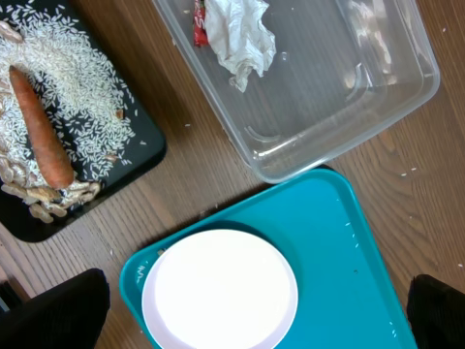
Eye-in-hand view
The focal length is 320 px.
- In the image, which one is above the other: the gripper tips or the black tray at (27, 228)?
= the black tray at (27, 228)
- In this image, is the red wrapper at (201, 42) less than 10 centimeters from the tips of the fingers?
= no
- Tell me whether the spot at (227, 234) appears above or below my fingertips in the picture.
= above
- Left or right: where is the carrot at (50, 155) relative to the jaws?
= left
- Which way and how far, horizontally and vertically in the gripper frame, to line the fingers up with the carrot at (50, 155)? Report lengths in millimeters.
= left: 209 and down: 47
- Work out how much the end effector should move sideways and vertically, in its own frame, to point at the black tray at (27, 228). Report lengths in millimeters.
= left: 251 and down: 127
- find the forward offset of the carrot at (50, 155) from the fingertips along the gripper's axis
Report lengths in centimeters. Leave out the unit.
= 21.7
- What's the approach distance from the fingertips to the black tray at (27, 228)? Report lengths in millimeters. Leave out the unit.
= 205
